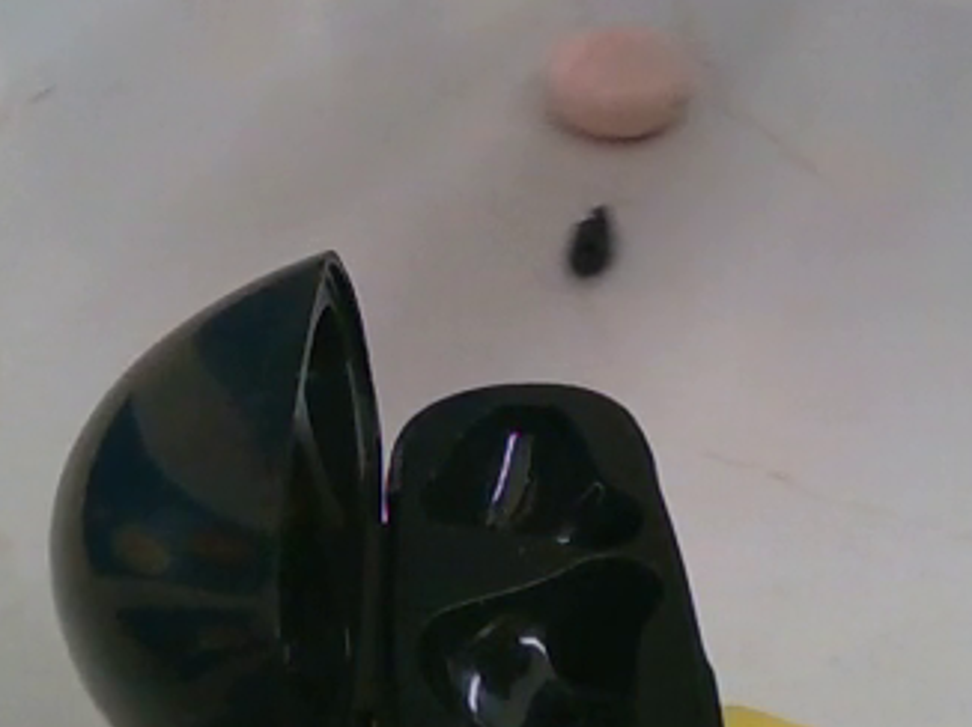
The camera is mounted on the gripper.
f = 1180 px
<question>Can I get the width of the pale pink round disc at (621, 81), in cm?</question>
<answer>Somewhere near 4.9cm.</answer>
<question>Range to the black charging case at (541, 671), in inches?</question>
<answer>About 3.1in from the camera.</answer>
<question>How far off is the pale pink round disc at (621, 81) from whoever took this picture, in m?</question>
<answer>0.391m from the camera.</answer>
